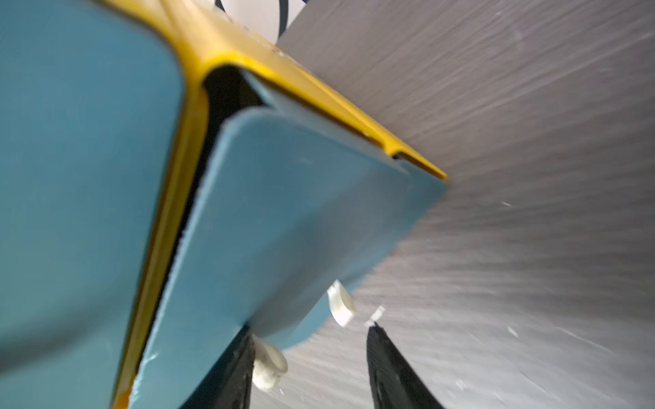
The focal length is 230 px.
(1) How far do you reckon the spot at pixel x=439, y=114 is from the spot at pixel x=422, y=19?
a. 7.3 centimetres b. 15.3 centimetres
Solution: a
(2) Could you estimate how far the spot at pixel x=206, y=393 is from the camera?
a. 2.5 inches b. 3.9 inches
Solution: a
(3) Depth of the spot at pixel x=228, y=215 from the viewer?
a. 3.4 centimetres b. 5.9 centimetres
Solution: b
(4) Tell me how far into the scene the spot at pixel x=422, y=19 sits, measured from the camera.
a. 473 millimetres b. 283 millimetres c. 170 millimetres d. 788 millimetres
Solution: c
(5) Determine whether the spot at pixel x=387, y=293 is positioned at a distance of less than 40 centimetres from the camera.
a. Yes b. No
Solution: a
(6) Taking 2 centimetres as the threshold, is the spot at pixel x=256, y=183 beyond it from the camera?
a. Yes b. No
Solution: a
